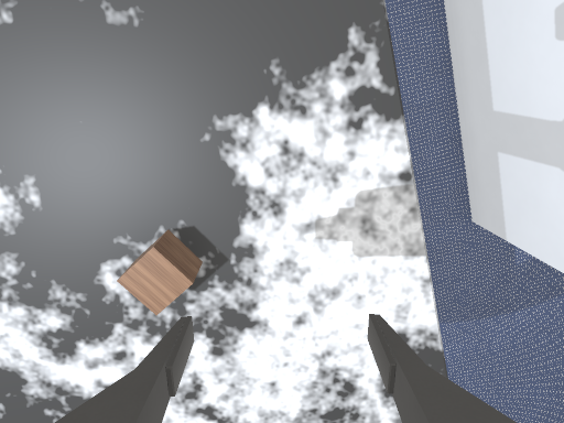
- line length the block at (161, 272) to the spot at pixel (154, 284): 1.0 cm.
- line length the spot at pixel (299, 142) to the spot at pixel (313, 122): 1.6 cm.
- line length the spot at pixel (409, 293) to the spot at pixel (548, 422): 120.8 cm.
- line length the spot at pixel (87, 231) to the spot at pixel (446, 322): 97.5 cm.
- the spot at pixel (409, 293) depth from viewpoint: 28.1 cm.
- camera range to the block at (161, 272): 23.4 cm.
